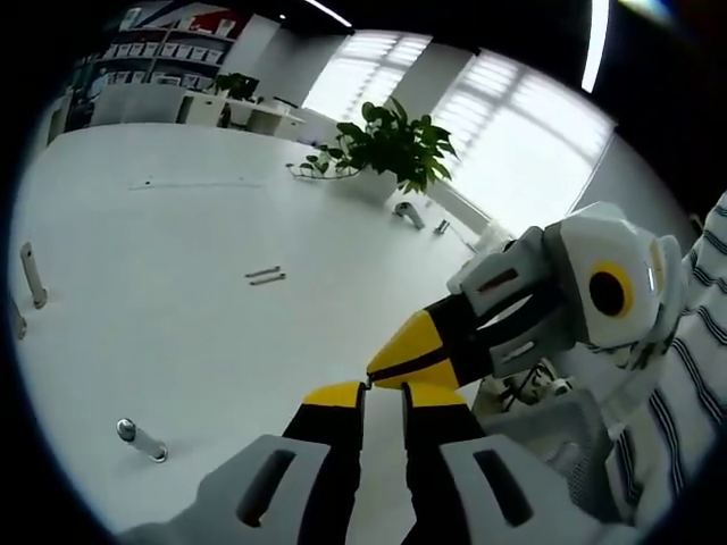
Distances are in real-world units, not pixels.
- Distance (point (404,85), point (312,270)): 2.93 m
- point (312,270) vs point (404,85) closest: point (312,270)
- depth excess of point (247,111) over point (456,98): 0.74 m
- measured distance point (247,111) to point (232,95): 0.87 m
